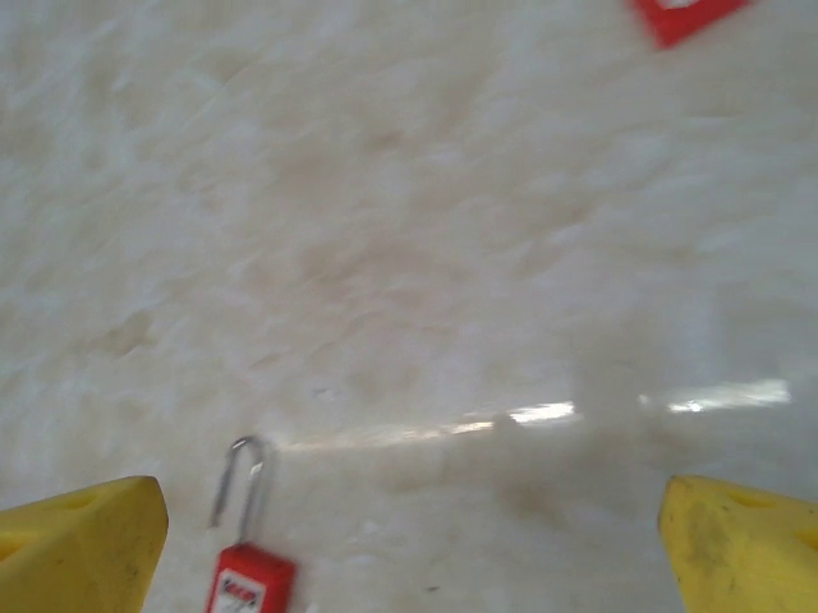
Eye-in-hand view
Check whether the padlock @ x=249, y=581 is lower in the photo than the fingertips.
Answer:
yes
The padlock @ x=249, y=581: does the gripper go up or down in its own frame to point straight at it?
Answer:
down
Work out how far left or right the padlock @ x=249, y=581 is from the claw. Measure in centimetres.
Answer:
8.3 left
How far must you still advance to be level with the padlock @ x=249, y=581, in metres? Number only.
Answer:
0.104
